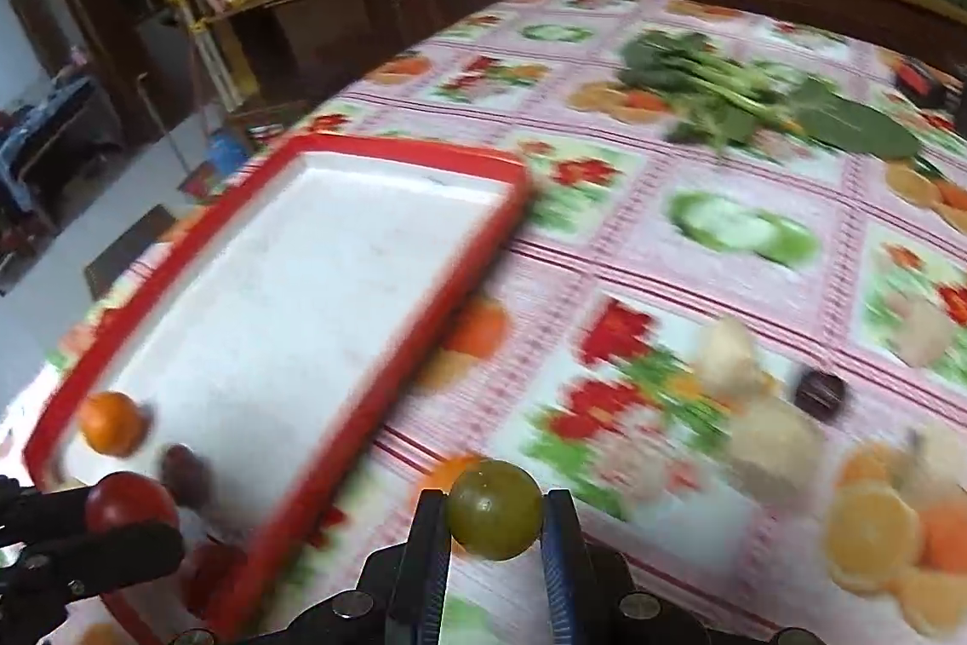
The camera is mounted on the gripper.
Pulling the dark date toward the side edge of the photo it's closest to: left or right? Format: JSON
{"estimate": "right"}
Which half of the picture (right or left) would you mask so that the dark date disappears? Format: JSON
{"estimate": "right"}
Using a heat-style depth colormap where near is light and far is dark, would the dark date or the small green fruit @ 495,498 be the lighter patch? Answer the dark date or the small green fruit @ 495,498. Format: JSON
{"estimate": "the small green fruit"}
